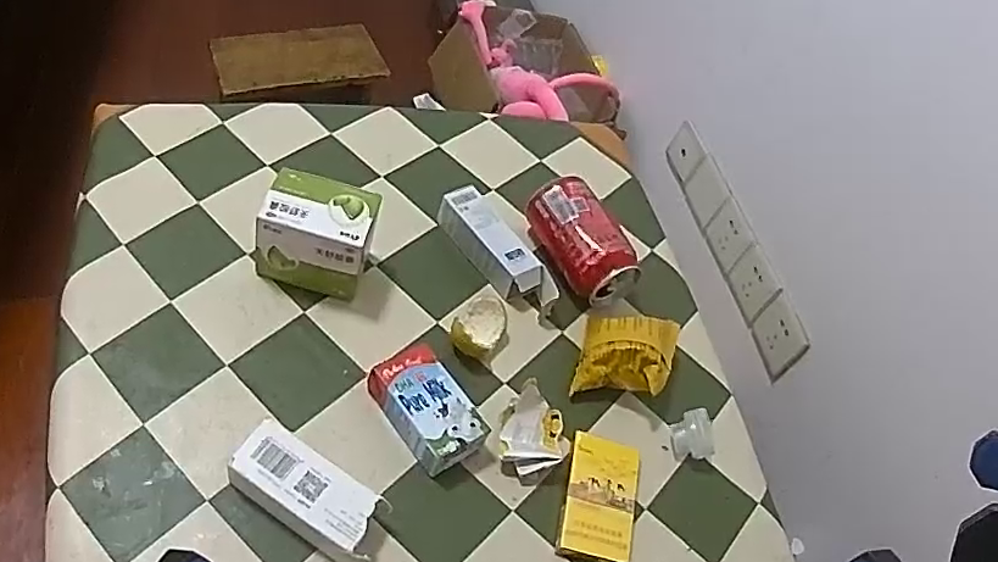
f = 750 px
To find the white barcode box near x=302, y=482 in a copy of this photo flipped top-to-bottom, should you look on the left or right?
left

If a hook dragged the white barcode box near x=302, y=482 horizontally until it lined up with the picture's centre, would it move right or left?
right

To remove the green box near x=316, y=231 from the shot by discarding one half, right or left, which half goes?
left

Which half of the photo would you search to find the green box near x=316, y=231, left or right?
left

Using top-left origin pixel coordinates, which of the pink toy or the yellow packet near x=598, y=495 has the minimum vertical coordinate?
the pink toy

